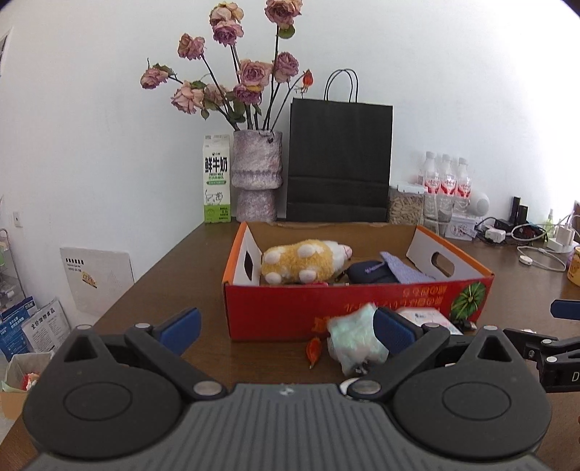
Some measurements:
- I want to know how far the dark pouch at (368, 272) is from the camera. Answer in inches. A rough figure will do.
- 14 inches
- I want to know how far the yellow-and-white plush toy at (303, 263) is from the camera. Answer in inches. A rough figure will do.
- 13 inches
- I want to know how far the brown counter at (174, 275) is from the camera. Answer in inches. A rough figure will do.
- 16 inches
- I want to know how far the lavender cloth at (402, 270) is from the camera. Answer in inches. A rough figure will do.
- 14 inches
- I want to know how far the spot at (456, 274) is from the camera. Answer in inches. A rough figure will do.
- 14 inches
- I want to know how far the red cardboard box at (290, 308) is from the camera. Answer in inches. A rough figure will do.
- 10 inches
